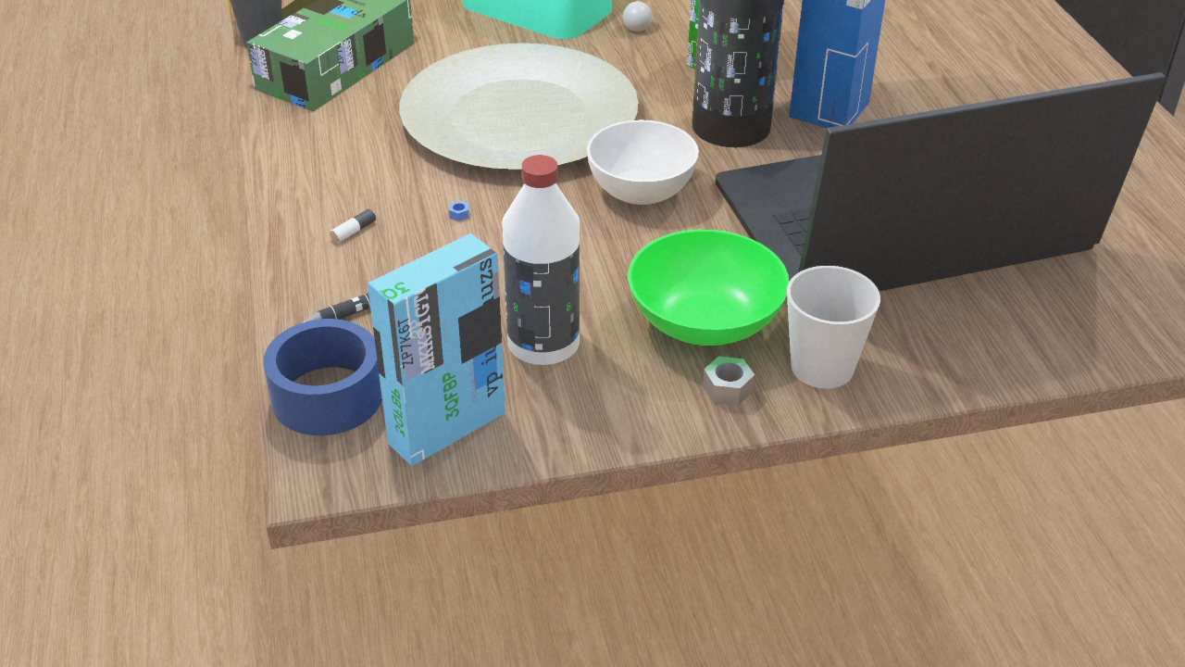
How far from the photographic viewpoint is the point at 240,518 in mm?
2156

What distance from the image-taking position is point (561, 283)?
3.920 feet

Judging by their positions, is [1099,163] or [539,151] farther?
[539,151]

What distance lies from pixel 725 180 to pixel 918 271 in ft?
0.776

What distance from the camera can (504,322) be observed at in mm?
1293

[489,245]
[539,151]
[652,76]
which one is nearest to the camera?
[489,245]

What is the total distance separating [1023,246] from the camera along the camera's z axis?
134.5 cm

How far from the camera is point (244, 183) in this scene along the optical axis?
4.796ft

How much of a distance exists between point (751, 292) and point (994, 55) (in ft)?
1.902

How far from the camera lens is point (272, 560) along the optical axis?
2.093m

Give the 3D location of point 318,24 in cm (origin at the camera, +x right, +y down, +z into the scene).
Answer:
(-31.4, -35.5, 159.6)

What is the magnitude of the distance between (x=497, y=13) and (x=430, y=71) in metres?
0.176

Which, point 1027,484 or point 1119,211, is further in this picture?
point 1027,484

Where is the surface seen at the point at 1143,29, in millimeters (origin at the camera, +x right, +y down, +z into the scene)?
(1038, -573, 2615)

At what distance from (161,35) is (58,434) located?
1348 mm

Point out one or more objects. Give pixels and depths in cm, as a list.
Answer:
- battery (352,226): 138.6 cm
- plate (515,104): 157.8 cm

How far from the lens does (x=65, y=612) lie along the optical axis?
2.016 meters

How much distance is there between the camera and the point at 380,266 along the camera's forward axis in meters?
1.357
